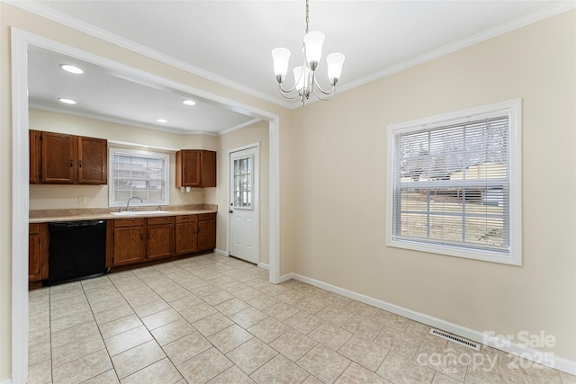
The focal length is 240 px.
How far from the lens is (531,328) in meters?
1.91

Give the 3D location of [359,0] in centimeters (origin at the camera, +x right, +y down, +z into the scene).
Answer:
(52, -138, 173)

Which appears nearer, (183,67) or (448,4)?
(448,4)

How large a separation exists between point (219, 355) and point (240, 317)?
61 centimetres

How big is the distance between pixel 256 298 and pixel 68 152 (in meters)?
3.73

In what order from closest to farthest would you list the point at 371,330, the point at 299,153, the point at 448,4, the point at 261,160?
the point at 448,4 → the point at 371,330 → the point at 299,153 → the point at 261,160

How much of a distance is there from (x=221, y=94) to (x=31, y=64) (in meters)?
1.97

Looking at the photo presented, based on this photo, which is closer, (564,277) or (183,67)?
(564,277)

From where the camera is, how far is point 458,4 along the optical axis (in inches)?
70.1

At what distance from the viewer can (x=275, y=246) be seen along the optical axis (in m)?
3.54

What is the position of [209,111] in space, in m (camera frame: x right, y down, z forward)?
(-1.30, -1.33, 3.95)

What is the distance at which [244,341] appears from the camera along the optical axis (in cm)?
216

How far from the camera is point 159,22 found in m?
1.98

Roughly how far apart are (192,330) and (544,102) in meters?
3.59

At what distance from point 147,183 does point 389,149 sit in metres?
4.72

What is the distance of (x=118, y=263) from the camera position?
13.1ft

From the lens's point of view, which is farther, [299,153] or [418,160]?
[299,153]

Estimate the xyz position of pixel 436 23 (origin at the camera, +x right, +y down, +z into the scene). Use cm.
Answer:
(122, -139, 198)

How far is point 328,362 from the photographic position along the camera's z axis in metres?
1.89

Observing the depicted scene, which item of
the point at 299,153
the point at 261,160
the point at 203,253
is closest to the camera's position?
the point at 299,153

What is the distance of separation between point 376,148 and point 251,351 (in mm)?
2398

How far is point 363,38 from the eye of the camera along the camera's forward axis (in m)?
2.15

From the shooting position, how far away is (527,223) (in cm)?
193
